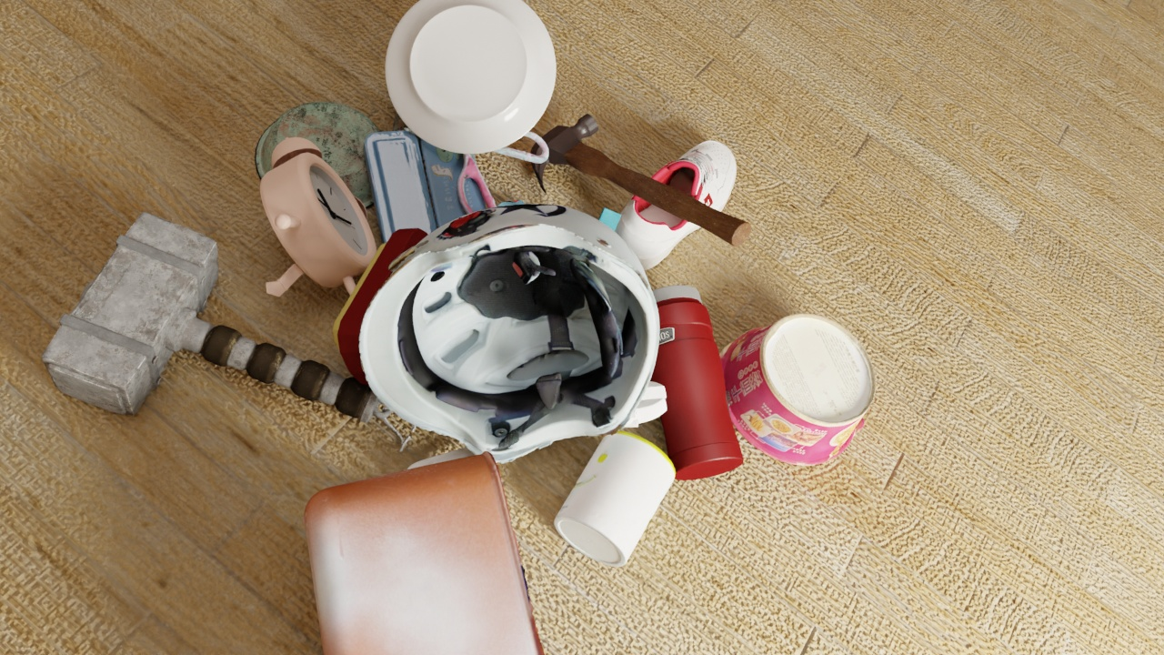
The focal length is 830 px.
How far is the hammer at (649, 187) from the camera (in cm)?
94.8
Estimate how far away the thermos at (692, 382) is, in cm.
91.1
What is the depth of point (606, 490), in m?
0.780
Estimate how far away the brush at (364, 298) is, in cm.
82.4
